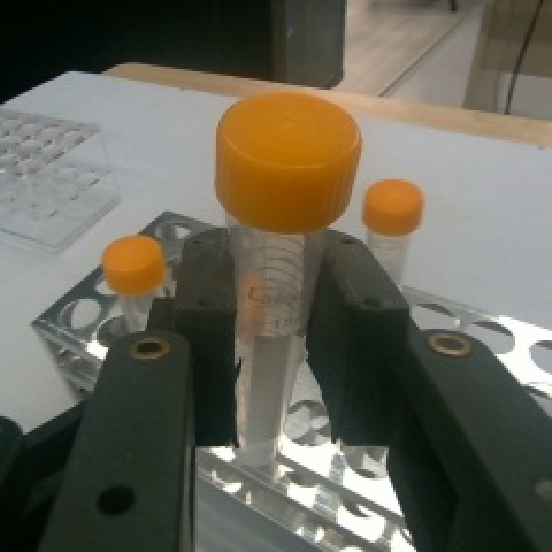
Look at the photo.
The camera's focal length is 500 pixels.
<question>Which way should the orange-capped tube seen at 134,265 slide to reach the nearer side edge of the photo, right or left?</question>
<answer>left</answer>
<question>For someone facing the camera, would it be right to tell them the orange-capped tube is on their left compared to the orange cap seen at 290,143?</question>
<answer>no</answer>
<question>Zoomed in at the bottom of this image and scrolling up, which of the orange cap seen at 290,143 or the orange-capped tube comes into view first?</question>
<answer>the orange-capped tube</answer>
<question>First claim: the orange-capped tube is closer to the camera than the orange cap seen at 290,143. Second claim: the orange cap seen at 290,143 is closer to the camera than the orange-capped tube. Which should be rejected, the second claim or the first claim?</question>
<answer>the first claim</answer>
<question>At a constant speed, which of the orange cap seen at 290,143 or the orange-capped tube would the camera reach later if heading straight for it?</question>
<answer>the orange-capped tube</answer>
